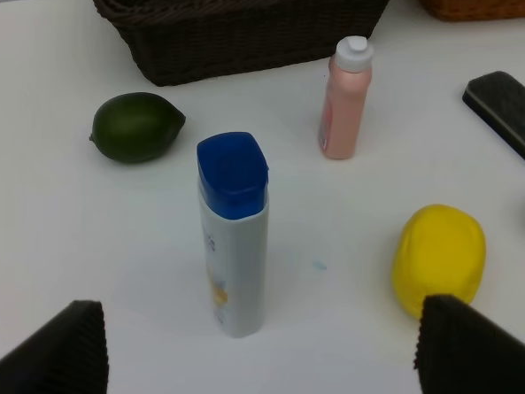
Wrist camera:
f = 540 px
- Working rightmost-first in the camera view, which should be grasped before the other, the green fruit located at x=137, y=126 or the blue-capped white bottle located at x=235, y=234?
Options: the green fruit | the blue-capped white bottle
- the blue-capped white bottle
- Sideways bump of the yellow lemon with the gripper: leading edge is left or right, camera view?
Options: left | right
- right
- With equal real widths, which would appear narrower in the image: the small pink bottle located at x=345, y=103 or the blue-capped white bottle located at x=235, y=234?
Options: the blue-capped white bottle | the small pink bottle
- the small pink bottle
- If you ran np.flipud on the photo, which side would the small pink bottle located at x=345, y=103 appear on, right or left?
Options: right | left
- right
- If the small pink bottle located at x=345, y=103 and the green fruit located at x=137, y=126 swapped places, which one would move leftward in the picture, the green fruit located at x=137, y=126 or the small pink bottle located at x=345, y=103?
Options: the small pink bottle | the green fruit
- the small pink bottle
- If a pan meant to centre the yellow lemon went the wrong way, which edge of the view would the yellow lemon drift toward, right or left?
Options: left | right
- right
